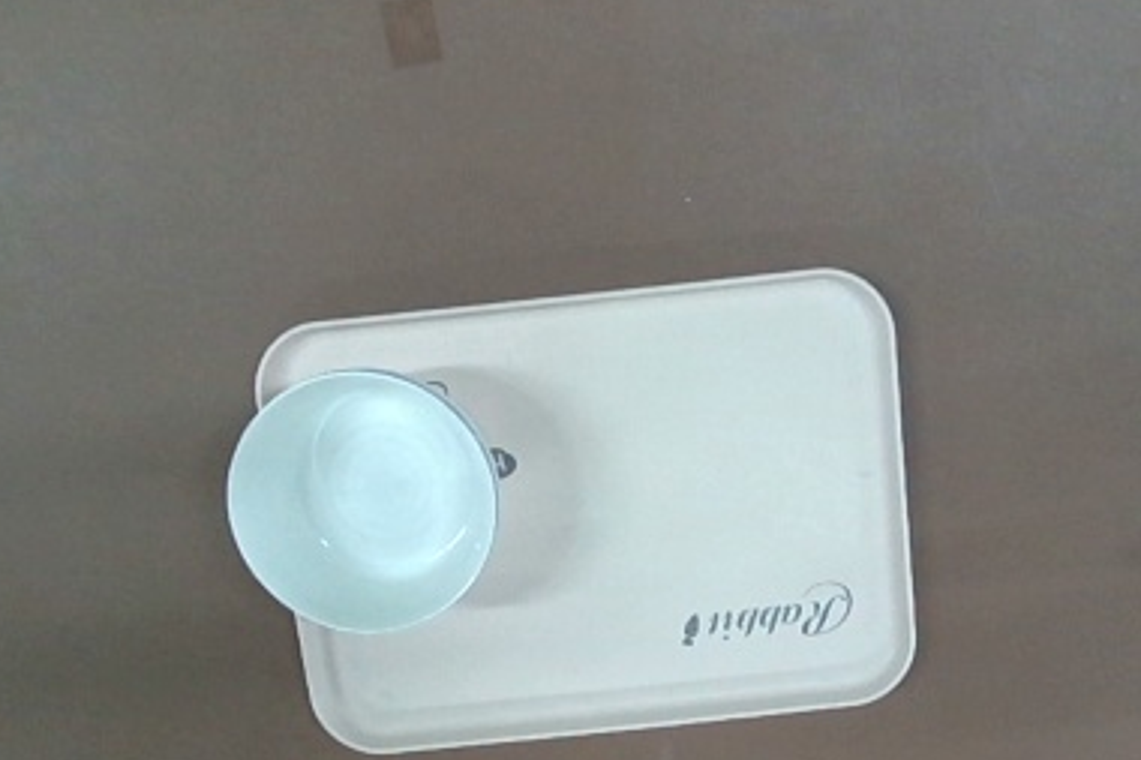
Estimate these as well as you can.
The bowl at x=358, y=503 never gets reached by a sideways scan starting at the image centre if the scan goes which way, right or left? right
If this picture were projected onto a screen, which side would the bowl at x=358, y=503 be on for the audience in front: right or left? left
